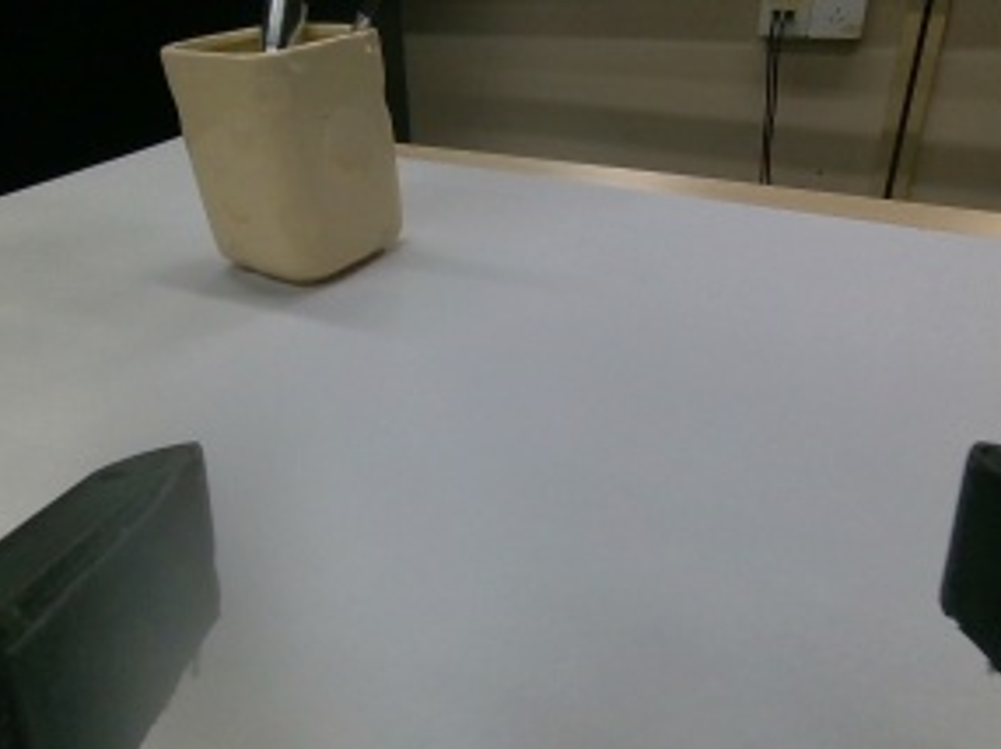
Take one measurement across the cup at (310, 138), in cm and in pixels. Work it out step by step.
True size ~ 9.8 cm
Edges: (189, 162), (388, 123)
Apparent size = sqrt((388 - 189)**2 + (162 - 123)**2) = 203 px
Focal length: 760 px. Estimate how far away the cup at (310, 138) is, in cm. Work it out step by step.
Distance = focal length * true size / apparent size = 760 * 9.8 / 203 = 36.7 cm
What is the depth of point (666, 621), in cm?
19.5
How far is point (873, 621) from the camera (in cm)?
19.0
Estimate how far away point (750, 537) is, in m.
0.22
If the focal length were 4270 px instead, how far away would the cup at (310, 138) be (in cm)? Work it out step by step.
Distance = focal length * true size / apparent size = 4270 * 9.8 / 203 = 206.1 cm
